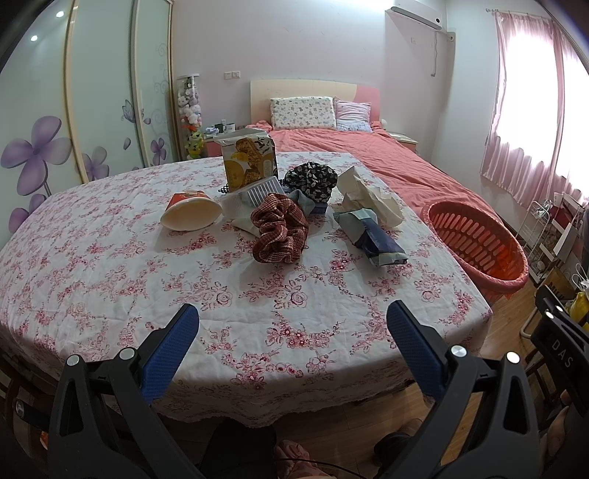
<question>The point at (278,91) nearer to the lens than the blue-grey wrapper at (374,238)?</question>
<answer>No.</answer>
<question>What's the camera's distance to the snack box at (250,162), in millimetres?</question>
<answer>331 millimetres.</answer>
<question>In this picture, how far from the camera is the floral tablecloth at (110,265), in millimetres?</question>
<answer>244 millimetres.</answer>
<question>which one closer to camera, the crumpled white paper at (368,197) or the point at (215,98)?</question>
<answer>The crumpled white paper at (368,197).</answer>
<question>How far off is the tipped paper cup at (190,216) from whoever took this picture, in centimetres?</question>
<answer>30.3 centimetres.</answer>
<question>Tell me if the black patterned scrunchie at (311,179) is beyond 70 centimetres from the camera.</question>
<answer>No.</answer>
